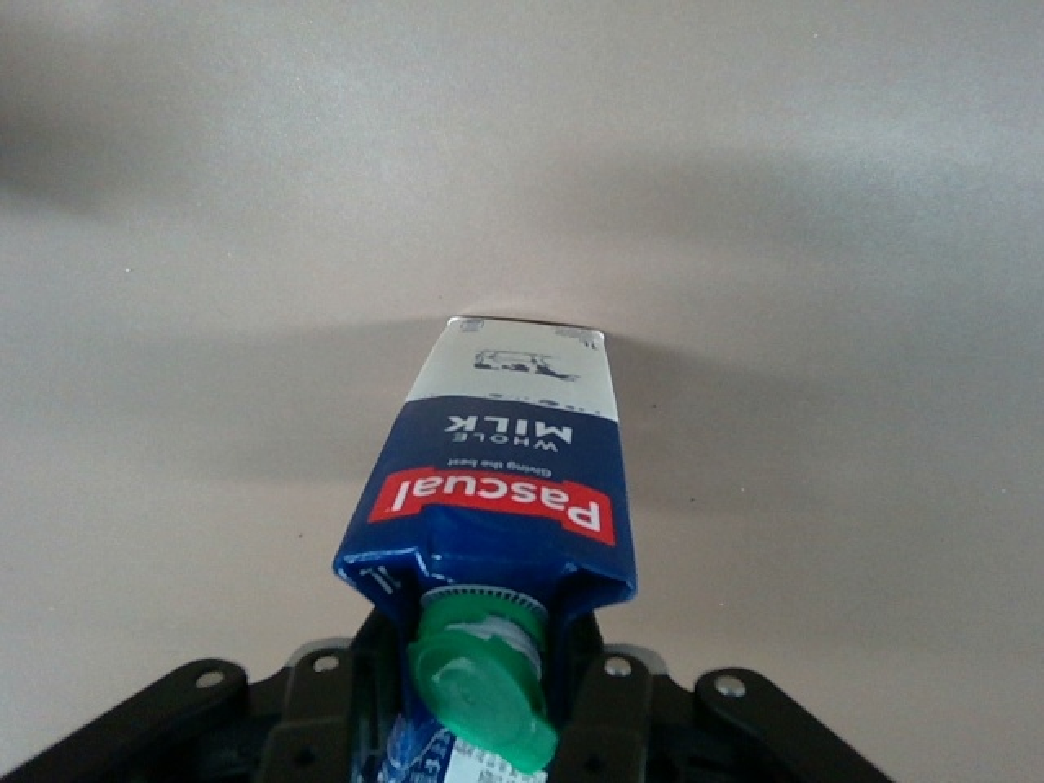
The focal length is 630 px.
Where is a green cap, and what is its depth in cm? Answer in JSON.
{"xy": [477, 684], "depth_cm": 12.7}
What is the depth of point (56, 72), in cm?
27.1
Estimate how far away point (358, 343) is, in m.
0.310
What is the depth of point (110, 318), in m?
0.309
